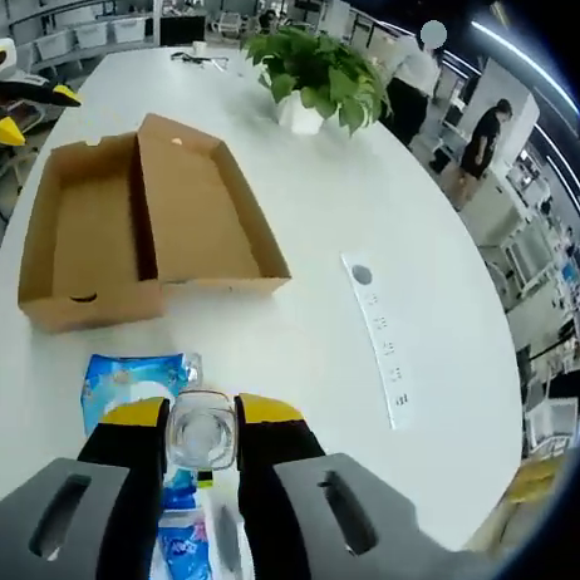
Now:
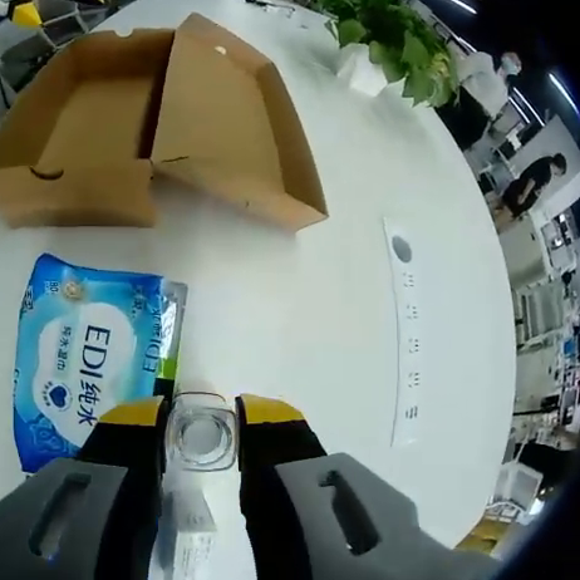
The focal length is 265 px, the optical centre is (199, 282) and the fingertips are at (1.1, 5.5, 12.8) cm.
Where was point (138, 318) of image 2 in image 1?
[174, 386]
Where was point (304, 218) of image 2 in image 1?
[275, 284]
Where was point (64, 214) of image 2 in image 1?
[98, 320]
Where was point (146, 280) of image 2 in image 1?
[174, 359]
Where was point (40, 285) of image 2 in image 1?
[95, 378]
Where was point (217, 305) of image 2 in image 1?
[225, 363]
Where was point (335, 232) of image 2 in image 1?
[303, 282]
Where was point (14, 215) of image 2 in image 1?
[53, 325]
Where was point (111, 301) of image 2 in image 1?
[151, 379]
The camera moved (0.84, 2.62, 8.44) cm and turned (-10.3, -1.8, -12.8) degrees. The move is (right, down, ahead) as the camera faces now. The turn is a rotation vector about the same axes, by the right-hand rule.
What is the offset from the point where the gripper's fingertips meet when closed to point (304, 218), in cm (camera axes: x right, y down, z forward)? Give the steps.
Same point in image 1: (275, 284)
Lens distortion: too large to triangulate
Depth ≈ 21.9 cm
Right of the camera ≈ 9.4 cm
Down from the camera ≈ -5.7 cm
Offset = (right, down, depth) - fingertips = (9.4, -5.7, 21.9) - (1.1, 5.5, 12.8) = (8.3, -11.2, 9.1) cm
If I closed now, would that point be between the fingertips? no
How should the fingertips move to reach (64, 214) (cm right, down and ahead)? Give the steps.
Same point in image 1: (98, 320)
Lens distortion: too large to triangulate
Depth ≈ 20.7 cm
Right of the camera ≈ -11.9 cm
Down from the camera ≈ -6.0 cm
Offset = (right, down, depth) - fingertips = (-11.9, -6.0, 20.7) - (1.1, 5.5, 12.8) = (-13.0, -11.5, 7.9) cm
If I closed now, would that point be between the fingertips? no
